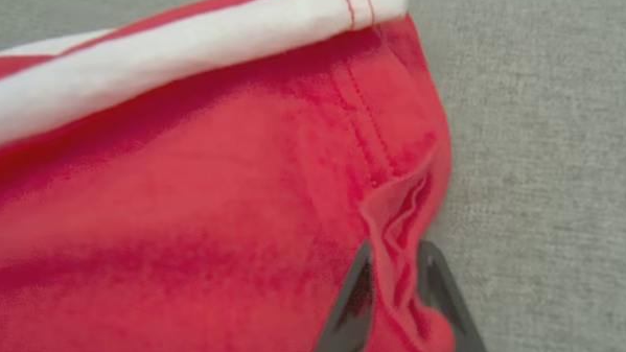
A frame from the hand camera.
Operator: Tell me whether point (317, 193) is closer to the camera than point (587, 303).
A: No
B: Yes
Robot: A
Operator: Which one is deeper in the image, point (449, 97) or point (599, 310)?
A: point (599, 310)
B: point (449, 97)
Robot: B
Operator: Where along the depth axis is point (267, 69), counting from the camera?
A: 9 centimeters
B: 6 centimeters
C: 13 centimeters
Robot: C
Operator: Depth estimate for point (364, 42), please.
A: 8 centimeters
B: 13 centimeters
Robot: B
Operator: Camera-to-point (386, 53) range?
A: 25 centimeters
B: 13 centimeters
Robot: B
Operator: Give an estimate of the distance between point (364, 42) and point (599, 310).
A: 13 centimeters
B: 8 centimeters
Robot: B
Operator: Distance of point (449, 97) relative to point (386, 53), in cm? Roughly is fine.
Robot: 2 centimeters
